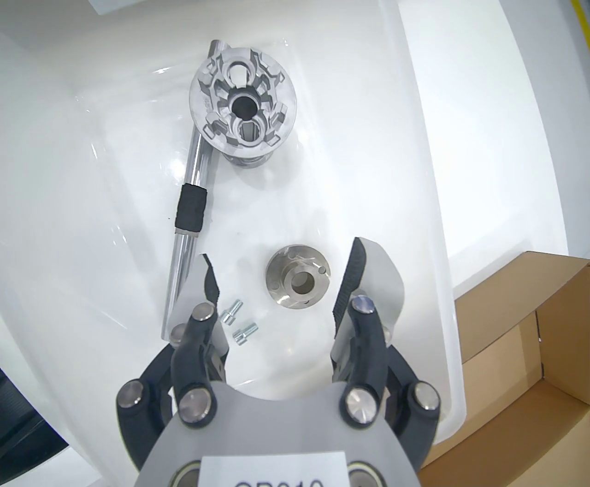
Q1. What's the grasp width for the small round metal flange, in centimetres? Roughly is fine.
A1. about 6 cm

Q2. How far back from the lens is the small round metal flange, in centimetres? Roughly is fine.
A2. about 19 cm

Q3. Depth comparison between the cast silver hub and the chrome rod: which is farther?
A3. the chrome rod

